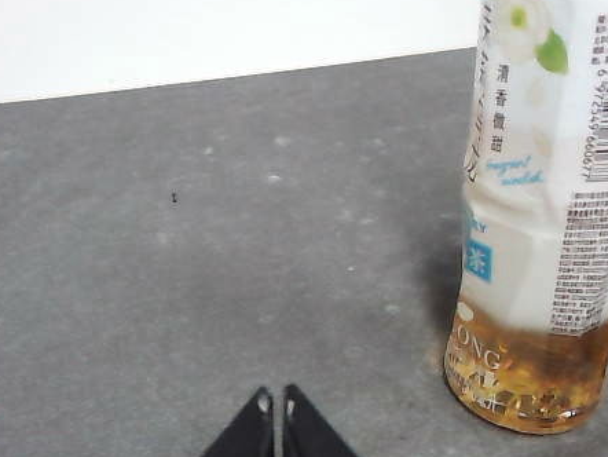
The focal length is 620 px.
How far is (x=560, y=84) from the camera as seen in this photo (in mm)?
186

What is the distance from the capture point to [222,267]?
0.370m

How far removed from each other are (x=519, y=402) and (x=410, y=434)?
4.5 cm

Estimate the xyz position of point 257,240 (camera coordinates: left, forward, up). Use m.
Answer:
(0.029, 0.395, -0.007)

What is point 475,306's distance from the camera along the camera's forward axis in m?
0.246

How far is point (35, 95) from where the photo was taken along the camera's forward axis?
0.649 metres

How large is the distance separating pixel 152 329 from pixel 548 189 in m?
0.208

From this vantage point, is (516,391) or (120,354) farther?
(120,354)

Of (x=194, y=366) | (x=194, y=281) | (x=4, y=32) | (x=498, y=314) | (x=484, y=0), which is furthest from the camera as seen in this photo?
(x=4, y=32)

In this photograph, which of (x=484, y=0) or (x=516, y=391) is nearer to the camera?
(x=484, y=0)

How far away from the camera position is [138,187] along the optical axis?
0.468 metres

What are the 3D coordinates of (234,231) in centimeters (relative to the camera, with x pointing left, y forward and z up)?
(4.5, 40.4, -0.2)

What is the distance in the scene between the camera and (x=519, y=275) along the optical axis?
0.729 feet

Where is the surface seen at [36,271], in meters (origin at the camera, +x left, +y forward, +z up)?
(0.163, 0.375, -0.026)

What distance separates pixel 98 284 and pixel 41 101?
0.373m

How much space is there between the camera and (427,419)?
0.265 metres

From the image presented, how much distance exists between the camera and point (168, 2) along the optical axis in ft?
2.055

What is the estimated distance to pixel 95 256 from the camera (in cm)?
38.7

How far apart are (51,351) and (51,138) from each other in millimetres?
309

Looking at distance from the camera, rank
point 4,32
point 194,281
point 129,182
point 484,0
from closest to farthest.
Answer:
point 484,0 → point 194,281 → point 129,182 → point 4,32

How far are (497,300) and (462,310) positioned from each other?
24mm

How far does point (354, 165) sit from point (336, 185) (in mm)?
34

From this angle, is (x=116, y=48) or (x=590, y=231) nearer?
(x=590, y=231)
